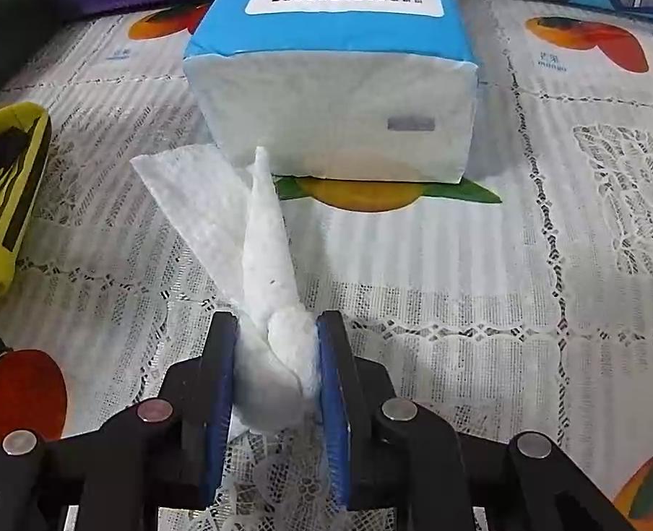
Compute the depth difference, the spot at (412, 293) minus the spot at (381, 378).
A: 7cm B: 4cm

B: 4cm

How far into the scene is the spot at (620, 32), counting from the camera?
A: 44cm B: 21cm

B: 21cm

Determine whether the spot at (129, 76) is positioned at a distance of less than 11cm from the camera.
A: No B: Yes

A: No

